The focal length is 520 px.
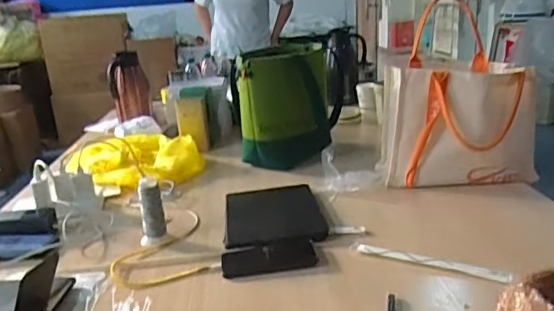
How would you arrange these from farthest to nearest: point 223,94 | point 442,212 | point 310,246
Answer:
point 223,94 > point 442,212 > point 310,246

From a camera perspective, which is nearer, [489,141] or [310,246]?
[310,246]

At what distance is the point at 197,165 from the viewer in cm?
139.9

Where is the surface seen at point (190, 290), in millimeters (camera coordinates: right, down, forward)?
(-134, 209, 804)

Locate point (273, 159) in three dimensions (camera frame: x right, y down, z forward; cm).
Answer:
(-0.8, 1.0, 134.2)

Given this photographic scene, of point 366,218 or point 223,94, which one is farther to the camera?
point 223,94

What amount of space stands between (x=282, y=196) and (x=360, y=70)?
1.132 meters

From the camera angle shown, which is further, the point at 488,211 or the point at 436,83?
the point at 436,83

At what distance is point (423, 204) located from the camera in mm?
1060

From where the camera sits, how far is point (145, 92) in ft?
6.254

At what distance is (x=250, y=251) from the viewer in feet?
2.966

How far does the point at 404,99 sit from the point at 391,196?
22.0cm

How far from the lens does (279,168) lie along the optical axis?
1.354 meters

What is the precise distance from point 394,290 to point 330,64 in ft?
4.279

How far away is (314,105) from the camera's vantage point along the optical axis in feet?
4.194

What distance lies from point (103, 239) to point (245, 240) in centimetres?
29.7

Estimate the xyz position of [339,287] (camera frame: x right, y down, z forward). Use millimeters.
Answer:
(94, 201, 789)

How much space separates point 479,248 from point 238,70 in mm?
727

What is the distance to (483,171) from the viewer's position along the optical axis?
3.718 feet

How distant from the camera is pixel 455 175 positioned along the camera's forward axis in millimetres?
1126

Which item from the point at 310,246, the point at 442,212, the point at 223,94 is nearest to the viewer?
the point at 310,246

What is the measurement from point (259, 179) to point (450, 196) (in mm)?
463

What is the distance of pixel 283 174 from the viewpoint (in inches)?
52.15
